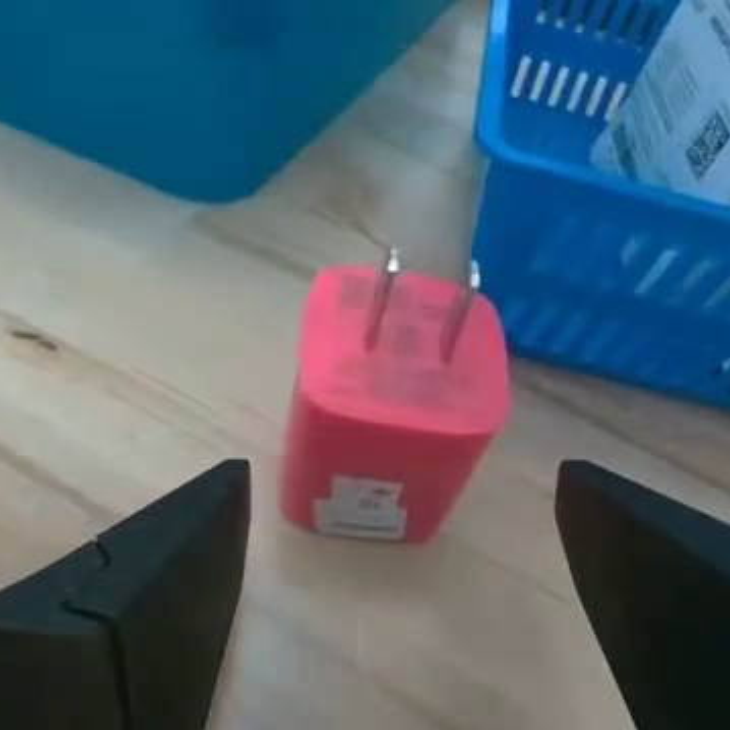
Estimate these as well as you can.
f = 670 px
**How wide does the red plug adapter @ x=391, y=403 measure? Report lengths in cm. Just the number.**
3.2

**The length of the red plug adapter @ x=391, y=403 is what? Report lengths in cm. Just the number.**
4.9

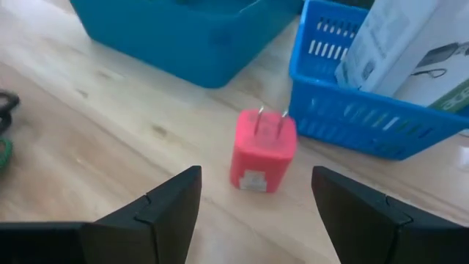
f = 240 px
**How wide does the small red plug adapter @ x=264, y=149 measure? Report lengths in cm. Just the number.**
3.2

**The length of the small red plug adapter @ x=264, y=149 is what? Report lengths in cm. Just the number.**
5.0

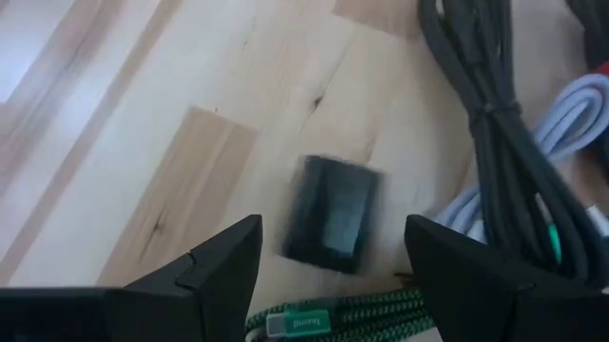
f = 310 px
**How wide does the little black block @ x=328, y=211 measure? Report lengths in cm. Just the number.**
3.7

